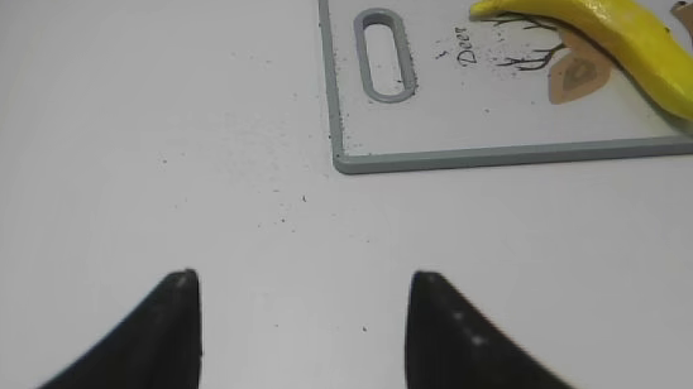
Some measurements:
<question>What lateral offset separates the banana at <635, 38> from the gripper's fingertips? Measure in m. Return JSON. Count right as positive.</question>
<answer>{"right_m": 0.238}</answer>
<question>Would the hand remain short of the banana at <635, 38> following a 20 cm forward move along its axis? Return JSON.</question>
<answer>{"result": true}</answer>
